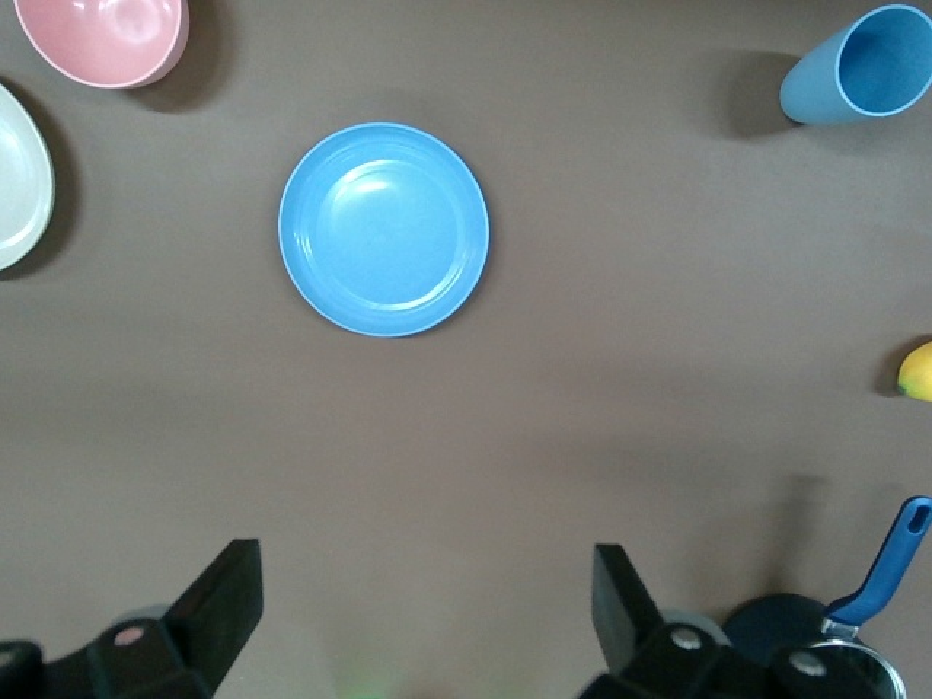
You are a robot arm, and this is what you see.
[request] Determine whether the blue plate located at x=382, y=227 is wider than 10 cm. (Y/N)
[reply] Y
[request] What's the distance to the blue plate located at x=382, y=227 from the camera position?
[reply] 55.0 cm
